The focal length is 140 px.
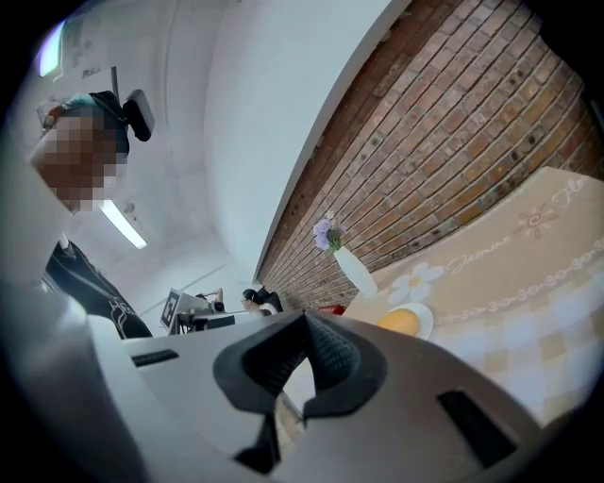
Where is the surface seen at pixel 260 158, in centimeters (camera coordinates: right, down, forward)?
(-28.5, -56.1, 86.1)

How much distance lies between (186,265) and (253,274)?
1.77 metres

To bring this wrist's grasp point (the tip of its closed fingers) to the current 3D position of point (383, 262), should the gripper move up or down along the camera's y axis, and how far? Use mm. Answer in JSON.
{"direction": "down", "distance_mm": 70}

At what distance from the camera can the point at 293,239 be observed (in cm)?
128.5

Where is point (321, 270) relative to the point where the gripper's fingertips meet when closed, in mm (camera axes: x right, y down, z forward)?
(161, 195, 1083)

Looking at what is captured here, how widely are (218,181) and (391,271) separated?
2065 millimetres

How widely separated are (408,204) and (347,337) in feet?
2.19

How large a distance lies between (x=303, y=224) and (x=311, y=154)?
1.693ft

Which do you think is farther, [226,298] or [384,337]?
[226,298]

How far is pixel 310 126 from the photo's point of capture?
21.00 inches

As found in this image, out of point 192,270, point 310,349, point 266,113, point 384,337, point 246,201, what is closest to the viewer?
point 384,337

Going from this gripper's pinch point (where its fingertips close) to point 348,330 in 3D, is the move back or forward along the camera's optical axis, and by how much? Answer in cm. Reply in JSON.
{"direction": "back", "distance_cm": 3.2}

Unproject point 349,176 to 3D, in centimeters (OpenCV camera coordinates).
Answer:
(23.6, -32.8, 67.2)

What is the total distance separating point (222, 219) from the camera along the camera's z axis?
7.439 feet

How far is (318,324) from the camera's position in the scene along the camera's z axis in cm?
8.8

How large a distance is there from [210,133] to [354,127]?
1670mm

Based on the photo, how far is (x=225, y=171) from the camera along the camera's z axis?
53.87 inches

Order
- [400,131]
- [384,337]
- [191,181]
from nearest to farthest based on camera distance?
[384,337] → [400,131] → [191,181]

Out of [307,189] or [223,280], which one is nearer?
[307,189]

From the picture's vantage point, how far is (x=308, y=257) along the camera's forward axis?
1242 millimetres

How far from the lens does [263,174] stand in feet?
3.02

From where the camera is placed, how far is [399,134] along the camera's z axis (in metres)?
0.42

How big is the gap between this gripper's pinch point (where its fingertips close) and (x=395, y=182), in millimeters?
664

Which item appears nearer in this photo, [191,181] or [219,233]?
[191,181]

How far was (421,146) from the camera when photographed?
0.39 m

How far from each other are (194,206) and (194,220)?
43.8 centimetres

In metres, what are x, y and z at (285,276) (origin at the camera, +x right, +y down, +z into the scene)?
(-0.229, 0.461, 1.795)
